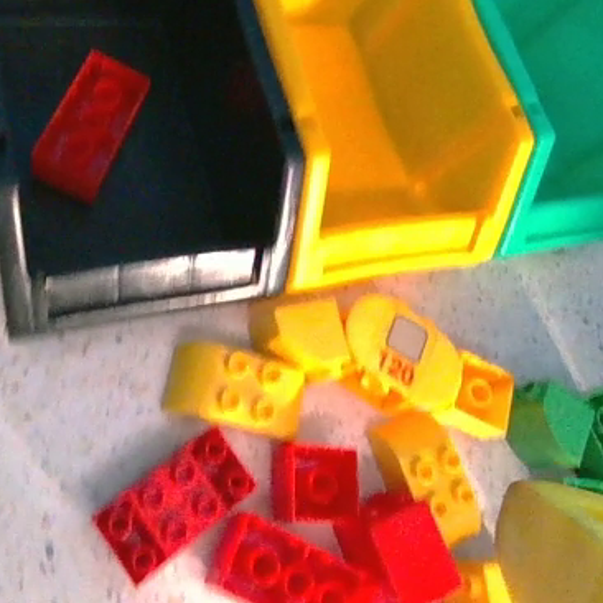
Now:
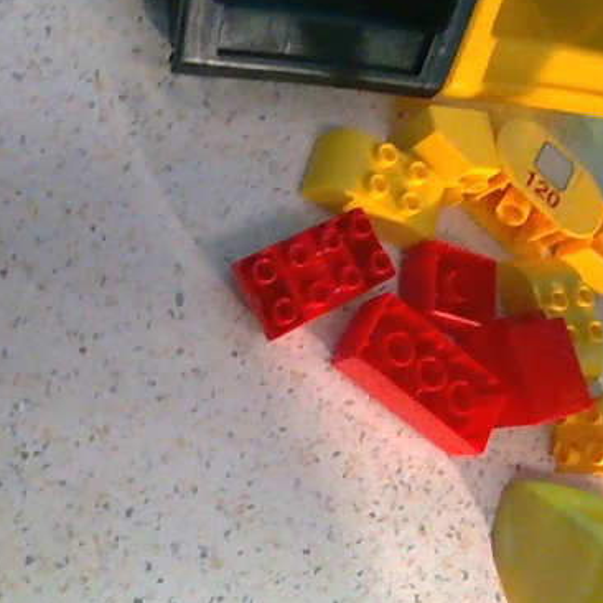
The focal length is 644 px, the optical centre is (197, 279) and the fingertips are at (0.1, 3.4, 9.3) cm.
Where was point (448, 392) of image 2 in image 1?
[318, 598]
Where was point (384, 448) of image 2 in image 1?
out of view
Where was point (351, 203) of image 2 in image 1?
[209, 418]
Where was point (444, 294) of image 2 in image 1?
[304, 497]
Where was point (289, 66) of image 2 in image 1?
[123, 311]
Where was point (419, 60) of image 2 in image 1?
[255, 271]
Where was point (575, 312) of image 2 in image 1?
[444, 479]
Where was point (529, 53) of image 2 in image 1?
[365, 237]
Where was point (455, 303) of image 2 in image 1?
[317, 504]
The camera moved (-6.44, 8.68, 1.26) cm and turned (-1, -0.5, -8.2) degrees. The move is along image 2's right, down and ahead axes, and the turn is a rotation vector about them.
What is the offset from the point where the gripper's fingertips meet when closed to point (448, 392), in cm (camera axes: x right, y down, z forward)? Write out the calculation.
Match in image 1: (318, 598)
Lens distortion: small
Without the rotation = (318, 598) rotated by (1, 0.5, 8.2) degrees = (277, 599)
Parallax in y = 599 - 392 = 207 px
Pixels from centre = 599 - 279 = 320 px
Depth = (focal length * move down - pixels from centre * move ahead) / parallax = (644 * 8.68 - 320 * 1.26) / 207 = (5589.92 - 403.2) / 207 = 5186.72 / 207 = 25.1 cm
Right of the camera: about 9.9 cm
Down from the camera: about 4.5 cm
From the fingertips = (right, down, depth) - fingertips = (9.9, 4.5, 25.1) - (0.1, 3.4, 9.3) = (9.8, 1.1, 15.8) cm
Would closing now pinch that exact spot? no
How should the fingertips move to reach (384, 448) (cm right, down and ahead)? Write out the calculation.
Match in image 1: out of view, so can't triangulate
Estimated depth: about 25.4 cm
Right of the camera = (x - centre x) * depth / focal length = (384 - 197) * 25.4 / 644 = 7.4 cm
Down from the camera = (y - centre y) * depth / focal length = (448 - 279) * 25.4 / 644 = 6.7 cm
From the fingertips = (right, down, depth) - fingertips = (7.4, 6.7, 25.4) - (0.1, 3.4, 9.3) = (7.3, 3.3, 16.1) cm
Would closing now pinch that exact spot? no
